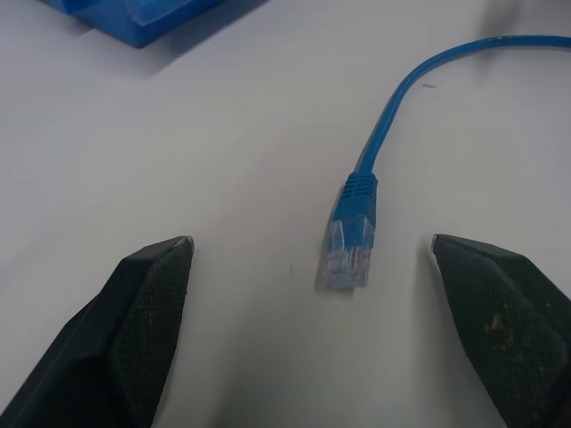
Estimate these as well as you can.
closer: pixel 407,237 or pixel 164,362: pixel 164,362
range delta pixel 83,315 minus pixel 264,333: -0.03 metres
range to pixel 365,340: 0.09 metres
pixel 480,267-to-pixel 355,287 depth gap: 0.03 metres
